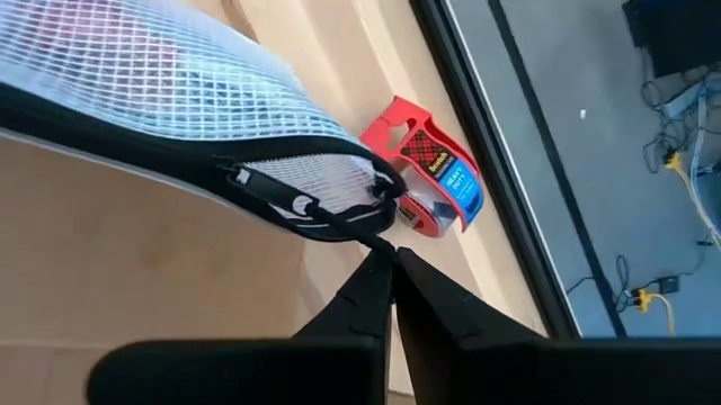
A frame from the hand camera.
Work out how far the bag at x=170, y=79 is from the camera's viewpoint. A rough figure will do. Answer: 86 mm
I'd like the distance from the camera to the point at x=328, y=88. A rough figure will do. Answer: 278 mm
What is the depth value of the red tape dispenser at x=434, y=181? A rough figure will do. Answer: 245 mm
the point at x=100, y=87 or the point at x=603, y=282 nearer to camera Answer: the point at x=100, y=87
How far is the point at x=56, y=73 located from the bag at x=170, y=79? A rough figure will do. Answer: 22 mm
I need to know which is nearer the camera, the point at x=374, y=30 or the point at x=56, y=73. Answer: the point at x=56, y=73
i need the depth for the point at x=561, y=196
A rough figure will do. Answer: 1540 mm
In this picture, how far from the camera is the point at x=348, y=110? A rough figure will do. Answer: 285 mm
